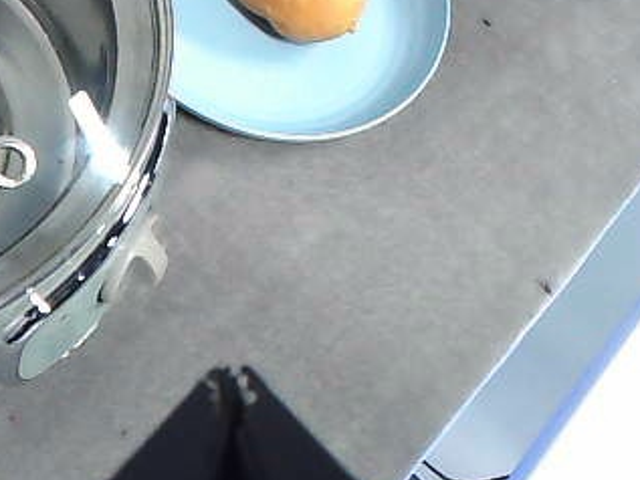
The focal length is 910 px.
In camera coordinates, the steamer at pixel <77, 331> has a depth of 332 mm.
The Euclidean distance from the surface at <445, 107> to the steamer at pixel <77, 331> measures 264 mm.
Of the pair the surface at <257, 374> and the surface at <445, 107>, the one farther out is the surface at <445, 107>.
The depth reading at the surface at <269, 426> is 111 mm.
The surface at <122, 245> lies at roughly 307 mm from the camera.
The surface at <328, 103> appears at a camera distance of 484 mm.
